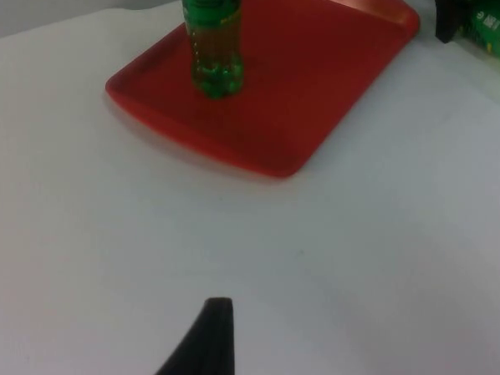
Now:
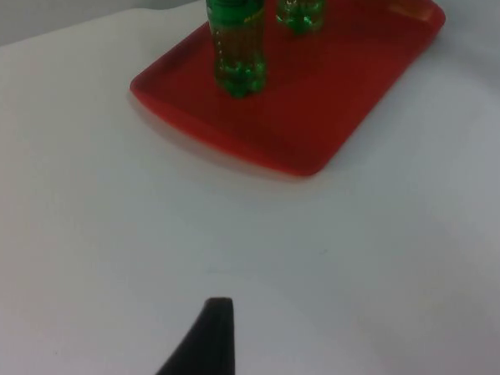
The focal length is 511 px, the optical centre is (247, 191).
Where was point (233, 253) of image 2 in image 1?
[211, 255]
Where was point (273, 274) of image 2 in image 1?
[252, 275]
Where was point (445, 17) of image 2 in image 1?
[420, 20]
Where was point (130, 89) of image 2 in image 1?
[106, 90]
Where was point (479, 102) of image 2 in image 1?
[453, 103]
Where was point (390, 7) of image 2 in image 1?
[366, 10]
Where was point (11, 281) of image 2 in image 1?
out of view
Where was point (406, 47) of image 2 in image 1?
[382, 48]
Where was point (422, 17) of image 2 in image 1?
[398, 20]
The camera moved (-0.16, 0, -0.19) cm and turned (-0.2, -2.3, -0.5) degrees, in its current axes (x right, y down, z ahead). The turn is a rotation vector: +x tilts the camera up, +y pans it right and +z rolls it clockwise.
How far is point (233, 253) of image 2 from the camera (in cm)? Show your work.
Same point in image 1: (211, 255)
Lens distortion: small
Corrected for the turn = (211, 255) rotated by (0.2, 2.3, 0.5) degrees = (231, 253)
Parallax in x = 231 - 233 = -2 px, too small to triangulate
Estimated depth ~ 46.4 cm
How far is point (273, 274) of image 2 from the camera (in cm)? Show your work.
Same point in image 1: (252, 275)
Lens distortion: small
Corrected for the turn = (252, 275) rotated by (0.2, 2.3, 0.5) degrees = (272, 273)
Parallax in x = 272 - 273 = -1 px, too small to triangulate
Estimated depth ~ 44.9 cm
